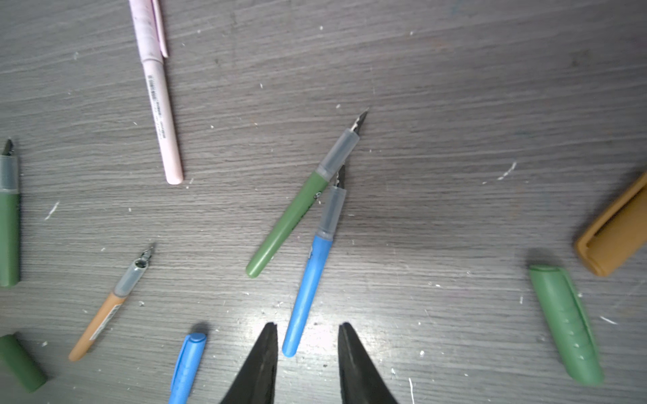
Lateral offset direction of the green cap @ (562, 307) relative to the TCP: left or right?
Looks like right.
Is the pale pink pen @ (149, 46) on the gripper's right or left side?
For the pale pink pen @ (149, 46), it's left.
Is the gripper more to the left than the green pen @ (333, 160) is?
yes
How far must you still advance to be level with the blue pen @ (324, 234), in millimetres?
About 54 millimetres.
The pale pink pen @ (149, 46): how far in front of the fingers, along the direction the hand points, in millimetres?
Approximately 123 millimetres.
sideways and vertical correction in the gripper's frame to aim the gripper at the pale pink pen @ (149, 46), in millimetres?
Go 115 millimetres left and 109 millimetres up.
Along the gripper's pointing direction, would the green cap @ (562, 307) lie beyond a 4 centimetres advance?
no
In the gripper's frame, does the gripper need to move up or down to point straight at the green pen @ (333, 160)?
The gripper should go up.
